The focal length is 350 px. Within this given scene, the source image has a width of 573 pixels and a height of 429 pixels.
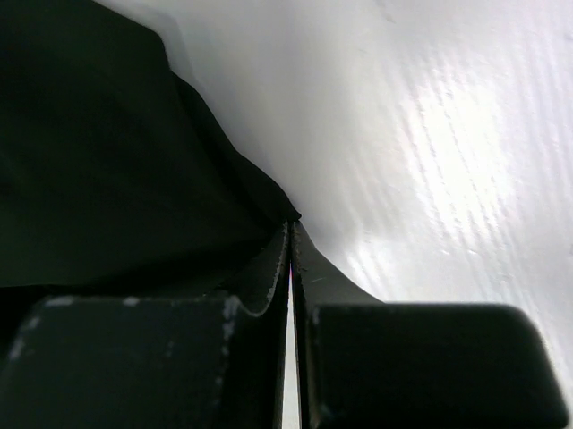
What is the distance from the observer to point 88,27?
0.126 m

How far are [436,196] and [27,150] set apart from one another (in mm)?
166

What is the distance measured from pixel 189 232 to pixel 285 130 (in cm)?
6.1

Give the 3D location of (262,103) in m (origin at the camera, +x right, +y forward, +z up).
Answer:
(-0.010, 0.130, 0.042)

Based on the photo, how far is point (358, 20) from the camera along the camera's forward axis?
0.117 meters

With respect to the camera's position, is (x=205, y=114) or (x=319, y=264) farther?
(x=205, y=114)

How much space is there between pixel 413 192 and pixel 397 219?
1.2 cm

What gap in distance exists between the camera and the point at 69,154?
143 millimetres

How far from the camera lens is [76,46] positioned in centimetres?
12.9

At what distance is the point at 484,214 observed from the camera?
133 mm

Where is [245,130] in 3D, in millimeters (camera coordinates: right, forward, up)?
(-17, 135, 34)

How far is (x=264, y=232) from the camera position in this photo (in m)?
0.152

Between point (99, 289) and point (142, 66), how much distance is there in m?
0.105

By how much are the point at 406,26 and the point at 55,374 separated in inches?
5.09

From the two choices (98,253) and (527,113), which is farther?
(98,253)

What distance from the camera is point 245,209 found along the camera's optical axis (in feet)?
0.489

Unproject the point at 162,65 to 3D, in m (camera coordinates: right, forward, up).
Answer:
(-0.047, 0.128, 0.056)

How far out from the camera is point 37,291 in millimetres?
170

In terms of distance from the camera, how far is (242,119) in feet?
0.438

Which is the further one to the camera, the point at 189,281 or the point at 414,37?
the point at 189,281

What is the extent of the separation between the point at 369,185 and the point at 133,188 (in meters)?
0.097
